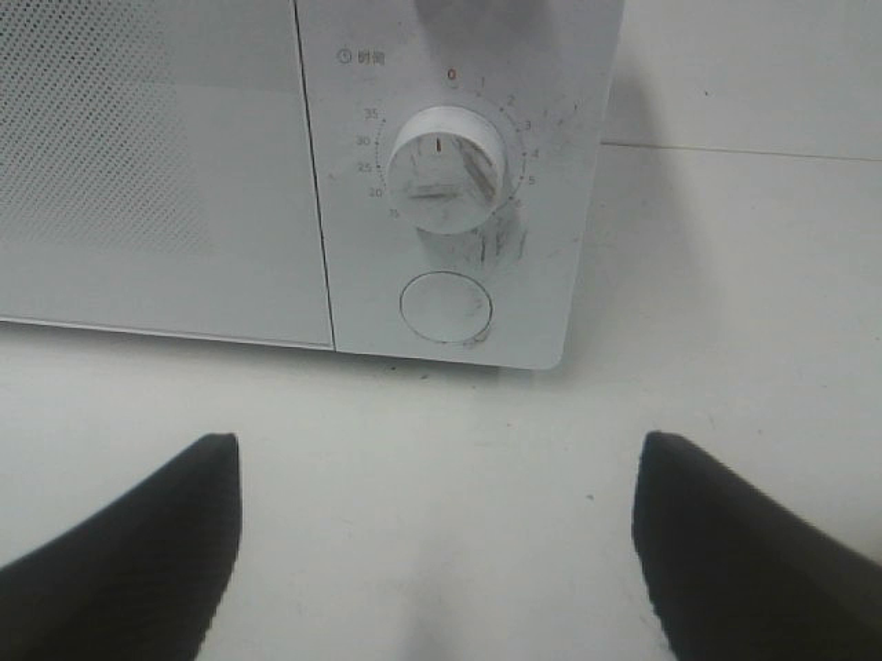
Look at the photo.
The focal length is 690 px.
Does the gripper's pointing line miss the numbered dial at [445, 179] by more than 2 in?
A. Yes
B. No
B.
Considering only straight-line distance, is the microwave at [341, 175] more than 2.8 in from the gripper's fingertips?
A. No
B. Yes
B.
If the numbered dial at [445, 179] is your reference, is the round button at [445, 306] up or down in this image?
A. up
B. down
B.
